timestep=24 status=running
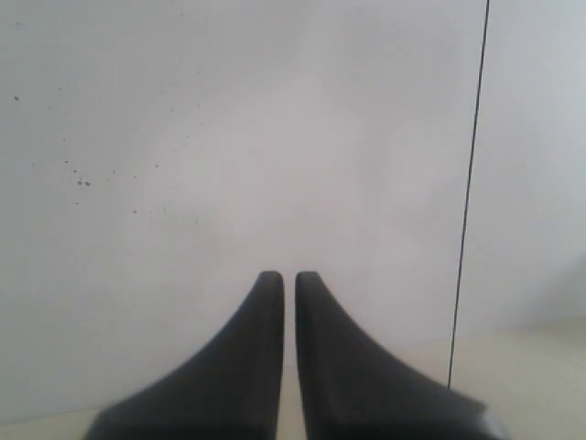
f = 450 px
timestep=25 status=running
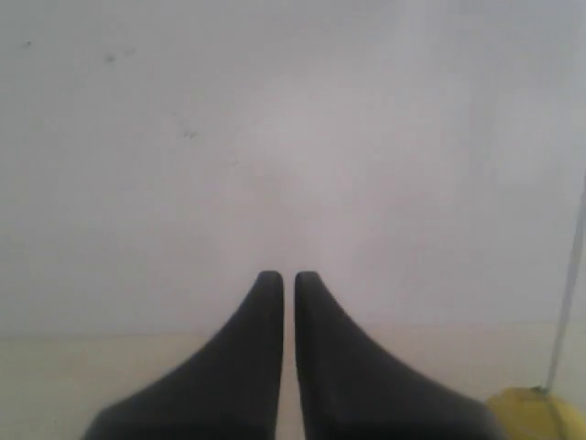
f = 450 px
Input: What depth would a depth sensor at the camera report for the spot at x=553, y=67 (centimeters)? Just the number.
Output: 54.4
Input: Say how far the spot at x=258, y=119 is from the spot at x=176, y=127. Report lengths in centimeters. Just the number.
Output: 9.5
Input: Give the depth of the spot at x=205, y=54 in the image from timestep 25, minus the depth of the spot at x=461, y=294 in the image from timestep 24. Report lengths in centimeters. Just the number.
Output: -36.0
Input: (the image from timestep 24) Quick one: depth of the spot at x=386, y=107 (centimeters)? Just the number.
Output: 65.0
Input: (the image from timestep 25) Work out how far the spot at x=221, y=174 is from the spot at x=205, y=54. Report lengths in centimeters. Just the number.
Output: 13.6
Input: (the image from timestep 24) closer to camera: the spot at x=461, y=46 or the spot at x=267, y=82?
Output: spot at x=267, y=82
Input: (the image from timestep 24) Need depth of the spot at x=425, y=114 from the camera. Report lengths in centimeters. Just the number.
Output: 68.2
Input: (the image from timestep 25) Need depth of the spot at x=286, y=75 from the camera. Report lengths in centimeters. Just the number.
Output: 51.6
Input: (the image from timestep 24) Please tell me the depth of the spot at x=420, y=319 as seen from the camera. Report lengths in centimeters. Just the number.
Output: 83.2
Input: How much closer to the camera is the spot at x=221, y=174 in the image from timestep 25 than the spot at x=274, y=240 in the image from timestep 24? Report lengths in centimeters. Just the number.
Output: 10.7
